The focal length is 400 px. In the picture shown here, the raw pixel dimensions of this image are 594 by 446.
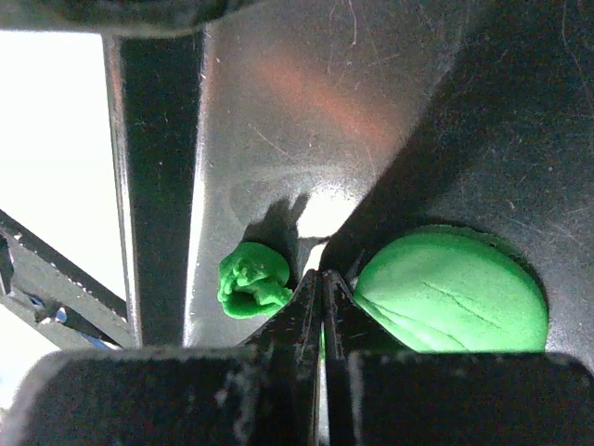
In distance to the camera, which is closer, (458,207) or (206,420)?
(206,420)

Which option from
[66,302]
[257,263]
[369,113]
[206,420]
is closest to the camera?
[206,420]

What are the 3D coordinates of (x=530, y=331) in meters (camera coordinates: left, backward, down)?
(-0.070, -0.114, 0.032)

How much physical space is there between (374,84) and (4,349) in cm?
49.5

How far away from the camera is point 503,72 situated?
86 millimetres

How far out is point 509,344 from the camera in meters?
0.121

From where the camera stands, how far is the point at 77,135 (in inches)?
6.93

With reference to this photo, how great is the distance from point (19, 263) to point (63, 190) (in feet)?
0.377

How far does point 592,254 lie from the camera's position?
0.098 metres

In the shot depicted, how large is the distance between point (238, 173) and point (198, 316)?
0.336ft

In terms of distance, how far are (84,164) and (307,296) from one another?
133 mm

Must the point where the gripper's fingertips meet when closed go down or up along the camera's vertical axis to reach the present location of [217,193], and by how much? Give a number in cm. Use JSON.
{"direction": "up", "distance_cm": 2.9}

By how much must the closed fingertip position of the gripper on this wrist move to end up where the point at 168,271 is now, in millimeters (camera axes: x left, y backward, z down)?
(66, -32, 4)

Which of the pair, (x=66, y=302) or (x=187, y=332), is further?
(x=66, y=302)

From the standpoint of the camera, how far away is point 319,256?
0.146 meters

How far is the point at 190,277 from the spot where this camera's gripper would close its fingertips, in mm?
75

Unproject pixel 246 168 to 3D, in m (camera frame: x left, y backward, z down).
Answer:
(0.017, -0.139, -0.019)

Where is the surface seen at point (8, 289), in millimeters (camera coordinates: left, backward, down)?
(211, -305, 49)

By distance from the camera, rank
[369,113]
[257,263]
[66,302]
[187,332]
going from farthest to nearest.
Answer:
[66,302]
[187,332]
[257,263]
[369,113]

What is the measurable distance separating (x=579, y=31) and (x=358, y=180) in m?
0.064

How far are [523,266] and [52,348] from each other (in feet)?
1.245

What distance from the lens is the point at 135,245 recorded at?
155mm

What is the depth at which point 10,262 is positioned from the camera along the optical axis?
0.948 ft

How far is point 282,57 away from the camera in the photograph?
11.0 centimetres

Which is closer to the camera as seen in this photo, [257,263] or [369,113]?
[369,113]

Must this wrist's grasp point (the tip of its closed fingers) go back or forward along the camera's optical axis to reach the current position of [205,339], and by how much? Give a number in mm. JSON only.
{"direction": "forward", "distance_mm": 74}

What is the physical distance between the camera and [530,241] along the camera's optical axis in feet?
0.343
